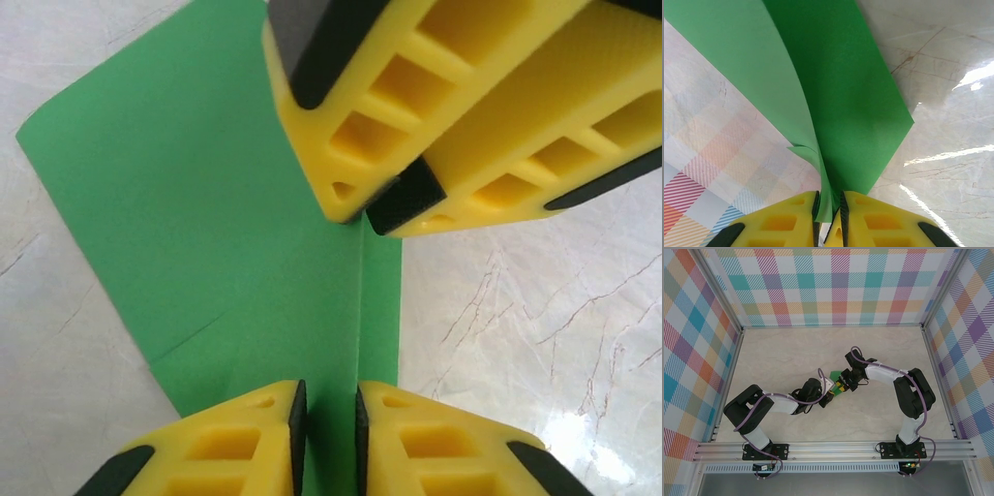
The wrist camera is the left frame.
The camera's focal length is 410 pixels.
**How far away from the viewer does the green paper at pixel (207, 207) sit? Use centimeters. Digits only.**
14.0

**What's the depth to point (583, 176)? Use centimeters. Digits only.**
7.3

**Compared with point (124, 409), is point (178, 31) farther from the camera? (yes/no)**
yes

**How far away from the viewer does point (98, 357) sit? Use centimeters. Digits only.**
11.6

**What's the distance between point (633, 316) and the green paper at pixel (207, 207)? Use centimeters. Digits only.**
15.1

**Q: distance between point (594, 273) and point (487, 114)? Use centimeters. Digits only.**
10.5

**depth of point (633, 316)
Use centimeters. Digits only.**
13.8

**Taking depth into account, what's the distance between point (178, 31) and point (124, 409)? Use centimeters. Digits only.**
15.0

